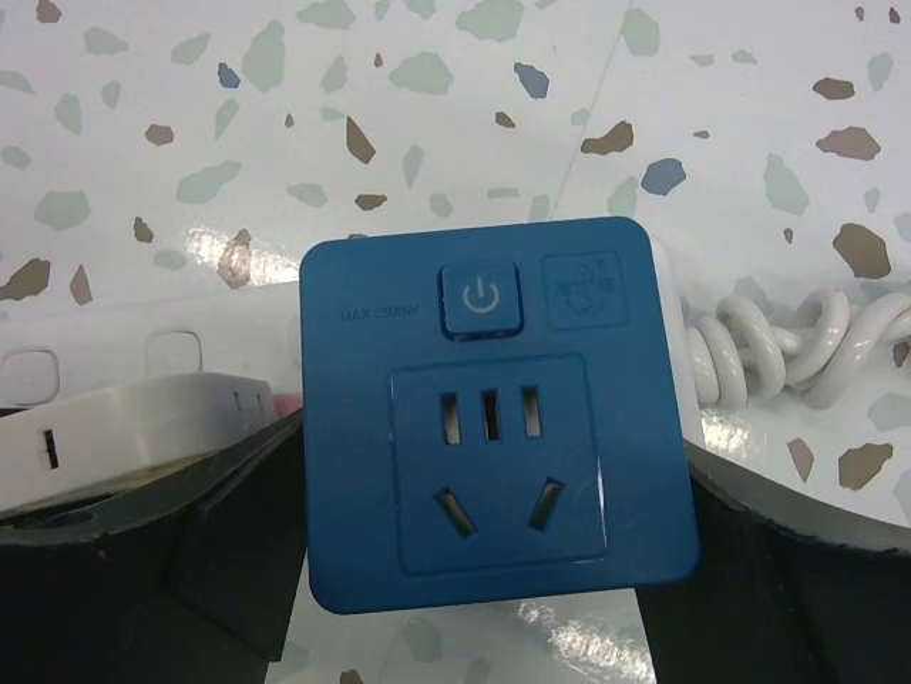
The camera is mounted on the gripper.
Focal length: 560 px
**If a robot asked for the rightmost of the blue cube plug and the power strip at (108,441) picked the blue cube plug, did it make a mistake?
(A) no (B) yes**
(A) no

**If the power strip is the target, is a rightward correction in the camera view the wrong move?
(A) no (B) yes**
(B) yes

